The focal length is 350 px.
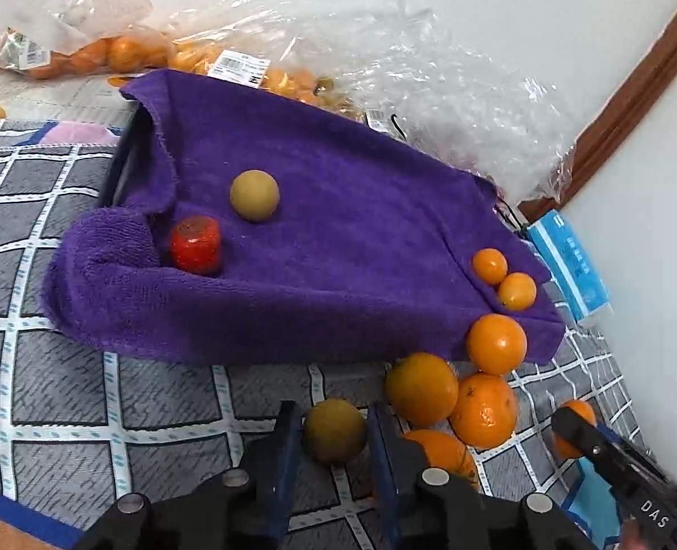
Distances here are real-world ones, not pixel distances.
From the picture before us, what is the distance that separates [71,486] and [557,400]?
0.32 meters

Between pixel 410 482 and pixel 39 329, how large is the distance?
129 millimetres

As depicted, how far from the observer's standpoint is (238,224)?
0.566ft

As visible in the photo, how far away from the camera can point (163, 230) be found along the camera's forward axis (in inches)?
5.51

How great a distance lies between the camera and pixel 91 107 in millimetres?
192

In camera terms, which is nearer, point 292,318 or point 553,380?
point 292,318

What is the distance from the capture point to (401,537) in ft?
0.19

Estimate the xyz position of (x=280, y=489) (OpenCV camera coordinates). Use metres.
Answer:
(-0.014, 0.050, 0.070)

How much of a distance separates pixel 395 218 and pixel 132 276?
0.21m

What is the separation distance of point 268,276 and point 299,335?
0.04 meters

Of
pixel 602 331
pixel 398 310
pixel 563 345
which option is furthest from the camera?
pixel 602 331

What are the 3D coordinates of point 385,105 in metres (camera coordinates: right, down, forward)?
(0.051, -0.190, 0.351)

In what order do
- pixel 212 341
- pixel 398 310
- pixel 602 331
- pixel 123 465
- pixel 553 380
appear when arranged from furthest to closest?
pixel 602 331, pixel 553 380, pixel 398 310, pixel 212 341, pixel 123 465

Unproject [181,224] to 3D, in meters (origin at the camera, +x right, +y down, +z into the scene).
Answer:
(-0.064, -0.022, 0.132)

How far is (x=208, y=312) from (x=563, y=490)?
245mm

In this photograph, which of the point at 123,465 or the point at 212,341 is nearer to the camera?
the point at 123,465

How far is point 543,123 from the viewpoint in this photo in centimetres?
31.3

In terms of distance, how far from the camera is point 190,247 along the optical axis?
127 mm

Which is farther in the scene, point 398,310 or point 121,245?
point 398,310

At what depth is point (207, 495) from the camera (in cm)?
6.2

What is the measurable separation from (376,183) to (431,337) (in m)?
0.17

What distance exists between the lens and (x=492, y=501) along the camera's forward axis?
6.5 centimetres

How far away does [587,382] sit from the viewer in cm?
26.6
